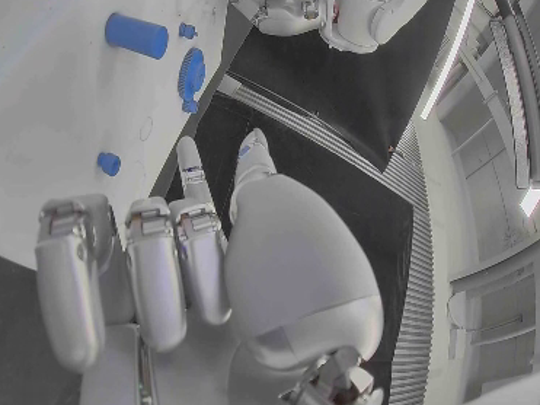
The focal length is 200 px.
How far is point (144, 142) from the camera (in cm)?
20.5
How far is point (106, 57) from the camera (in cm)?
9.8
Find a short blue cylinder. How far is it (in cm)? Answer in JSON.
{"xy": [124, 31], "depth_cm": 9.0}
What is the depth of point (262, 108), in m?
1.117
